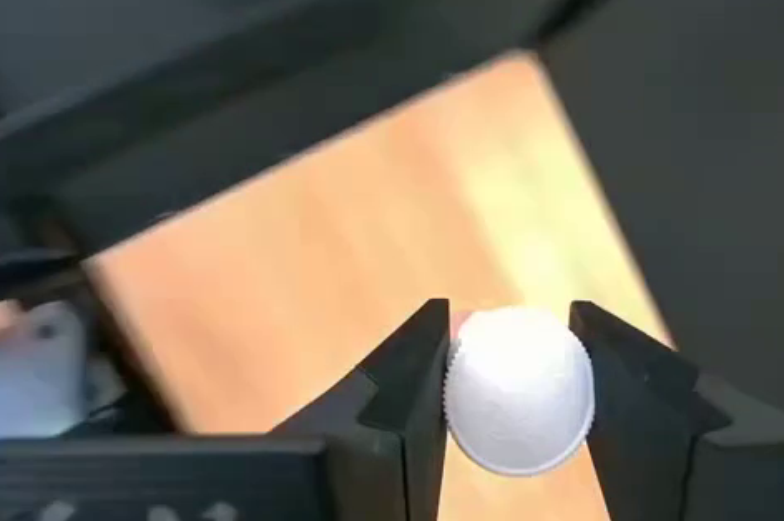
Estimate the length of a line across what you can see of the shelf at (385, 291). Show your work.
True size ≈ 19.8 cm
Edge pixels: (164, 396), (595, 192)
Size in pixels = sqrt((595 - 164)^2 + (396 - 192)^2) = 477 px
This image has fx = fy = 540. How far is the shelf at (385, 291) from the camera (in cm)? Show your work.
Depth = focal length * true size / size in pixels = 540 * 19.8 / 477 = 22.4 cm
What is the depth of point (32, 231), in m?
0.238
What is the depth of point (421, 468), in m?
0.076
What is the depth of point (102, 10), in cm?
24.4
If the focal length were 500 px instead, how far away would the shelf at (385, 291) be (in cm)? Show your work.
Depth = focal length * true size / size in pixels = 500 * 19.8 / 477 = 20.8 cm
